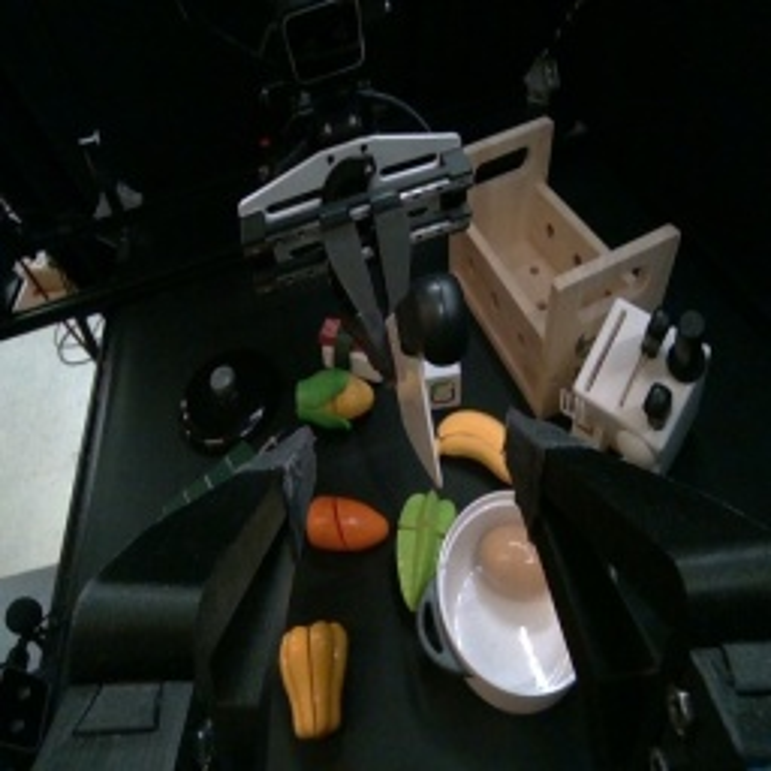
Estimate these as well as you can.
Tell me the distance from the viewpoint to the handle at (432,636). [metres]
approximately 0.366 m
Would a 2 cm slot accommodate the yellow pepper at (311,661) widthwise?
no
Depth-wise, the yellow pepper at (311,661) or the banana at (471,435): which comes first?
the yellow pepper
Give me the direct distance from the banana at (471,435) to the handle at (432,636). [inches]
approximately 6.1 in
